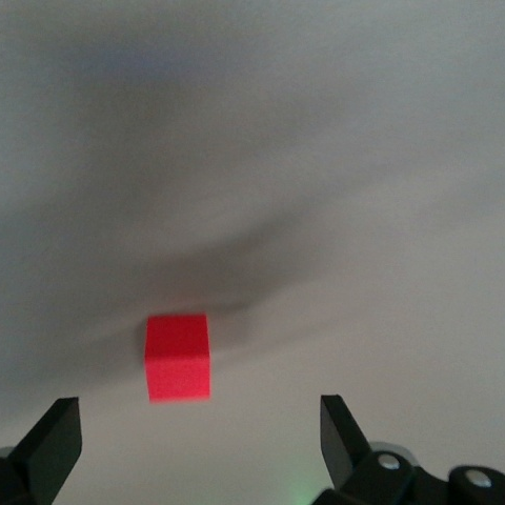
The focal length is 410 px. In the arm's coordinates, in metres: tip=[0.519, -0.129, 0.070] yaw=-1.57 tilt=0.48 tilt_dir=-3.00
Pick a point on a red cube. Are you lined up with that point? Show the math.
Red cube: at (178, 359)
Where the gripper would land: (196, 281)
Error right in the image ≈ -0.012 m
Error up in the image ≈ -0.028 m
Image right, in the arm's axes = (cos(yaw), sin(yaw)) = (cos(-1.57), sin(-1.57)) = (0.001, -1.000)
Image up, in the arm's axes = (-sin(yaw), cos(yaw)) = (1.000, 0.001)
Move = error right × image right + error up × image up = -0.012 × (0.001, -1.000) + (-0.028) × (1.000, 0.001) = (-0.028, 0.012) m
Target = tip + move = (0.519, -0.129) + (-0.028, 0.012) = (0.491, -0.117) m
Distance to move = √((-0.028)² + 0.012²) = 0.030 m
Lined up (within 0.02 m)? 0.030 ≥ 0.02, so no
